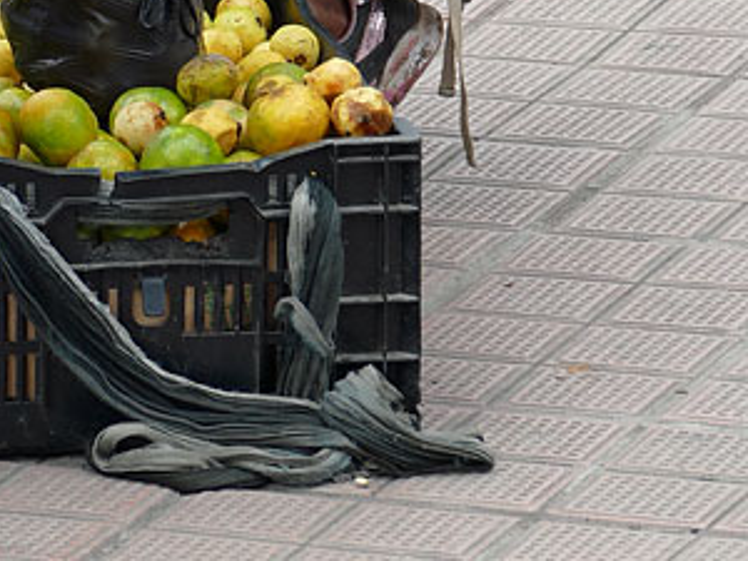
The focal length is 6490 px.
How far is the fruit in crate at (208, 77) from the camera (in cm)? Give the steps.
Endpoints: (176, 81), (241, 82)
Real size ≈ 7.2 cm
Size in pixels = √((241 − 176)² + (82 − 81)²) = 65 px
Depth = focal length × real size ÷ size in pixels = 6490 × 7.2 ÷ 65 = 718.9 cm
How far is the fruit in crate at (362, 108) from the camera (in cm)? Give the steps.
Endpoints: (330, 114), (394, 114)
Real size ≈ 6.8 cm
Size in pixels = 394 − 330 = 64 px
Depth = focal length × real size ÷ size in pixels = 6490 × 6.8 ÷ 64 = 689.6 cm
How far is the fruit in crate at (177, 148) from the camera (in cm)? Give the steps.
Endpoints: (138, 164), (224, 154)
Real size ≈ 9.0 cm
Size in pixels = √((224 − 138)² + (164 − 154)²) = 87 px
Depth = focal length × real size ÷ size in pixels = 6490 × 9.0 ÷ 87 = 671.4 cm
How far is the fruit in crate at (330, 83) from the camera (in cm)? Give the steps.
Endpoints: (313, 90), (355, 66)
Real size ≈ 5.3 cm
Size in pixels = √((355 − 313)² + (90 − 66)²) = 48 px
Depth = focal length × real size ÷ size in pixels = 6490 × 5.3 ÷ 48 = 716.6 cm
